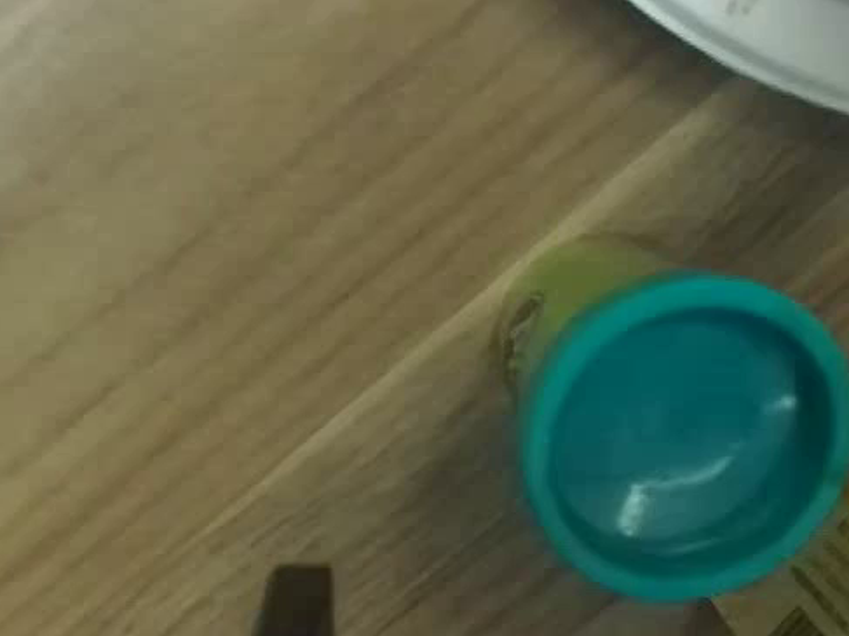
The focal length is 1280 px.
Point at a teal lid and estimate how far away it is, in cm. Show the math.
Location: (691, 399)
Endpoints: (688, 272), (688, 596)
Size in pixels = 596 − 272 = 324 px
Physical size ≈ 4.9 cm
Depth = focal length × physical size ÷ size in pixels = 1280 × 4.9 ÷ 324 = 19.4 cm
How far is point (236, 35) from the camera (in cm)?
20.7
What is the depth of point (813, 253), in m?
0.235
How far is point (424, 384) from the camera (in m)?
0.234
